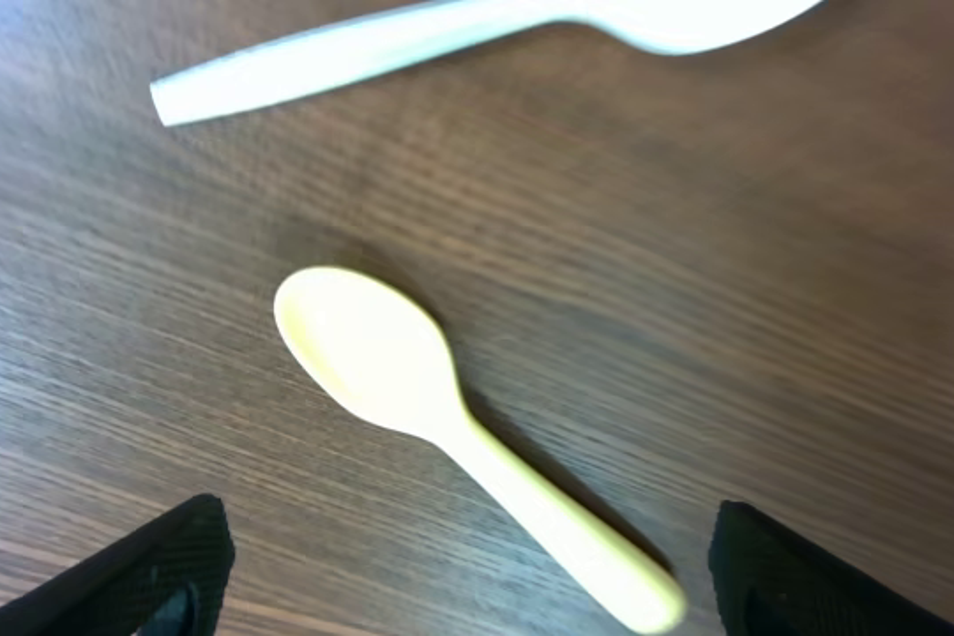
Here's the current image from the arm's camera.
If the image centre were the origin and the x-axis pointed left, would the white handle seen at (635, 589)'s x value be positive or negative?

negative

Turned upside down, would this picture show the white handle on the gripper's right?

no

